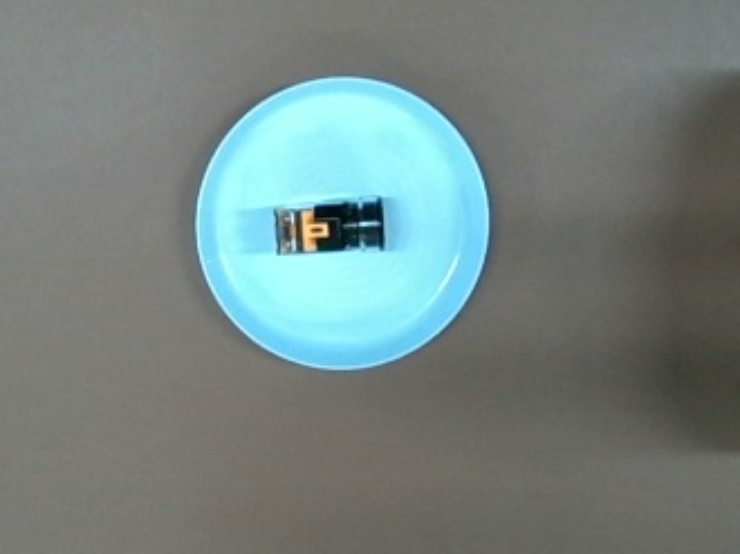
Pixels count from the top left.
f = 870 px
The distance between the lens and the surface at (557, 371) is 60 cm.
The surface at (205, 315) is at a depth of 57 cm.
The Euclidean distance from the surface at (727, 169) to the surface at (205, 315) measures 36 cm.
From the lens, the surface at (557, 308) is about 59 cm away.
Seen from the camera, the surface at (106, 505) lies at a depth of 58 cm.
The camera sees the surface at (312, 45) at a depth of 55 cm.
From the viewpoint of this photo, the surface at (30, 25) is 53 cm away.
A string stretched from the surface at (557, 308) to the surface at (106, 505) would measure 33 cm.
